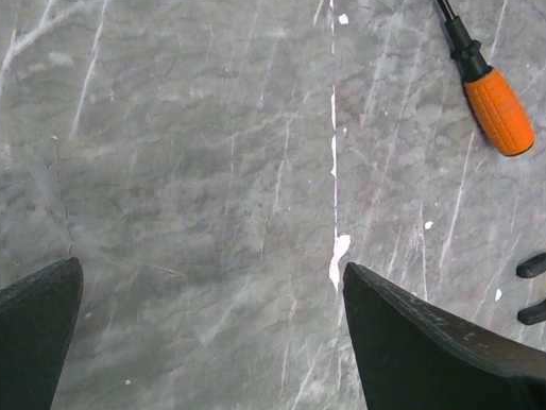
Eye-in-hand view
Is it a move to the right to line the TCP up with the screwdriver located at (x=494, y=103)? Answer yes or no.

Yes.

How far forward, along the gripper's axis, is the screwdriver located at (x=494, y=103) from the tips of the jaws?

0.172 metres.

